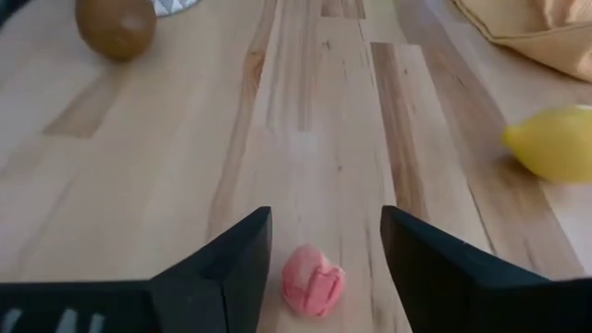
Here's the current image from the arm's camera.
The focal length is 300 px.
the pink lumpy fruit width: 25 mm
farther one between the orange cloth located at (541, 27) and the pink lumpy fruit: the orange cloth
